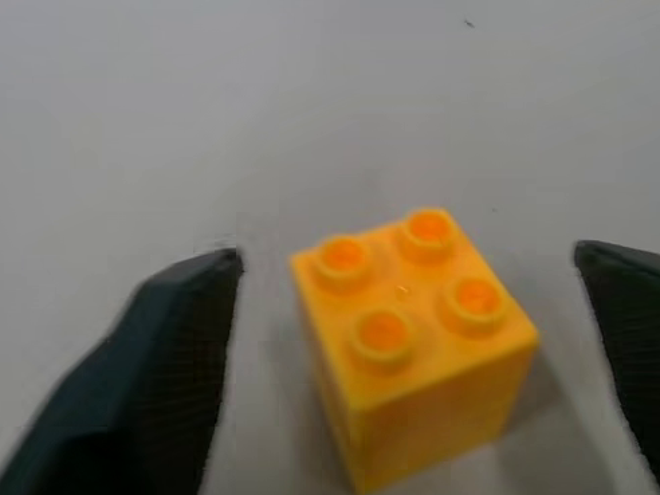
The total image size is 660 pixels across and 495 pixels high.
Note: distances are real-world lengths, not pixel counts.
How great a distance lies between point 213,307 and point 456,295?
0.039m

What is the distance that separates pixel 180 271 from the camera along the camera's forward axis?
0.086 meters

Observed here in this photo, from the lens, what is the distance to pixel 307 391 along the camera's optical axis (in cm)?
10.8

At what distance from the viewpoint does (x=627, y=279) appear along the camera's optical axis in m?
0.079

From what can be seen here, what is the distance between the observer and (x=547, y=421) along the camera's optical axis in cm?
10.2

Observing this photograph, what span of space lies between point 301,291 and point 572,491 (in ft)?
0.202

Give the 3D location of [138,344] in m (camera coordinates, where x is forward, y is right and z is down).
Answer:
(0.066, -0.023, 0.012)

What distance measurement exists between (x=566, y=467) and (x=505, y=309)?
0.123 ft

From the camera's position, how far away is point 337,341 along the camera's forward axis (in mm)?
85

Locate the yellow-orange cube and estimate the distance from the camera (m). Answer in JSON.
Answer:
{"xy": [404, 356], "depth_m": 0.080}

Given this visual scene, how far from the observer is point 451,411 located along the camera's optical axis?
3.47 inches

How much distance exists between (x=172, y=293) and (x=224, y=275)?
0.019 meters

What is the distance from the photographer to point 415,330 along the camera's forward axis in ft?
0.279

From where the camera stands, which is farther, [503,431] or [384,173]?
[384,173]

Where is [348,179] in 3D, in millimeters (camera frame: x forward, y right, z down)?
(150, 5, -19)

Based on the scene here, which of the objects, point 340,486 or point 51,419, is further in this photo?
point 340,486

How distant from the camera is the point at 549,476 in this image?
0.315ft

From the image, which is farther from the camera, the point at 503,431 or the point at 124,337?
the point at 503,431
